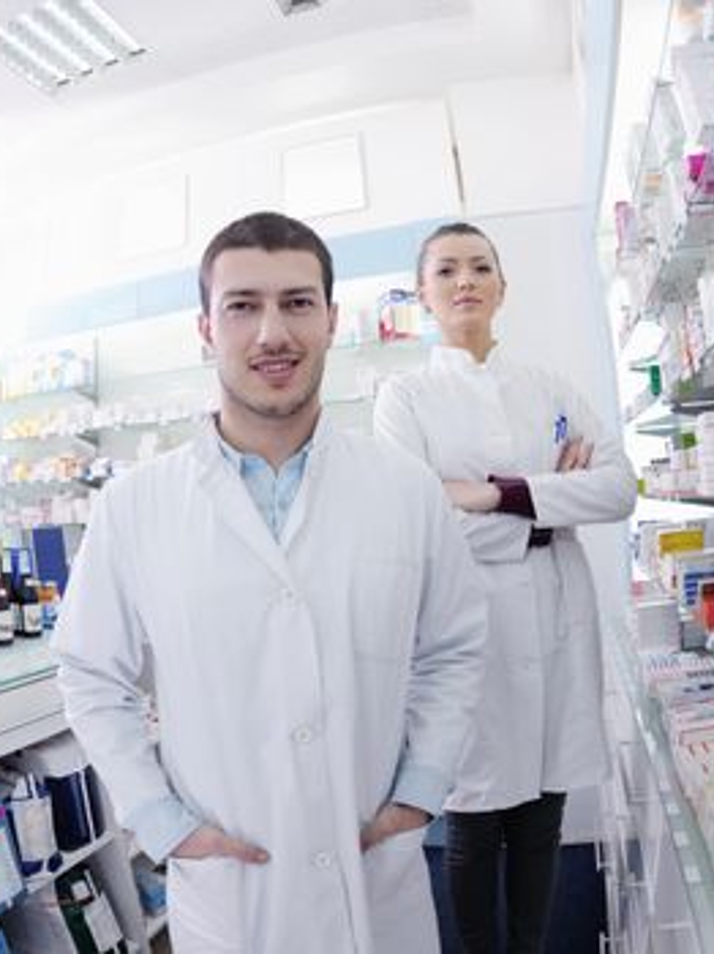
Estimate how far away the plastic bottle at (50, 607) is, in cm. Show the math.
Endpoints: (50, 580), (50, 632)
Physical span ≈ 21.2 cm
Apparent span = 632 − 580 = 52 px
Focal length ≈ 700 px
Depth = focal length × physical span ÷ apparent span = 700 × 21.2 ÷ 52 = 285.4 cm
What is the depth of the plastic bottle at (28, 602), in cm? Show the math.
Endpoints: (26, 575), (31, 636)
Physical span ≈ 24.4 cm
Apparent span = √((31 − 26)² + (636 − 575)²) = 61 px
Depth = focal length × physical span ÷ apparent span = 700 × 24.4 ÷ 61 = 280.0 cm
